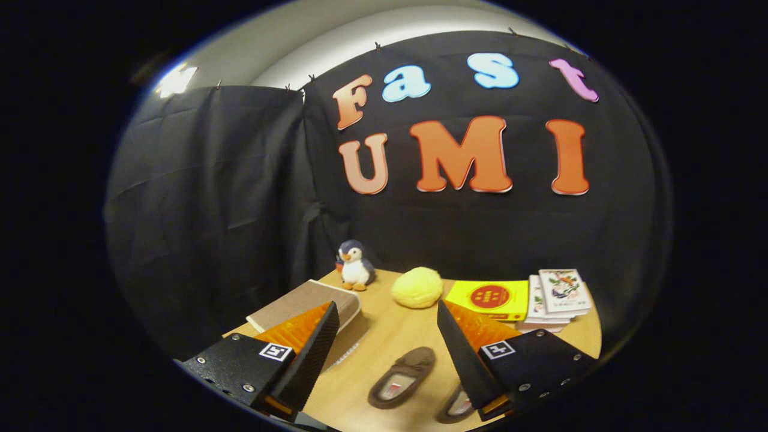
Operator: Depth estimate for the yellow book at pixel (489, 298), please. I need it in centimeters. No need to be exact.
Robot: roughly 50 cm
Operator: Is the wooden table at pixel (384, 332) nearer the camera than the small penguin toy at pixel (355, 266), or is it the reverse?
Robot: the wooden table
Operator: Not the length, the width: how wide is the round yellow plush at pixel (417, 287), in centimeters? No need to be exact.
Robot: roughly 17 cm
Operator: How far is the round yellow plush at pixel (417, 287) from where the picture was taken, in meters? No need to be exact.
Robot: roughly 0.58 m
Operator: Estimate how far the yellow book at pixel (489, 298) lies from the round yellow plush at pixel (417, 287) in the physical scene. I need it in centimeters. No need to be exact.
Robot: roughly 23 cm
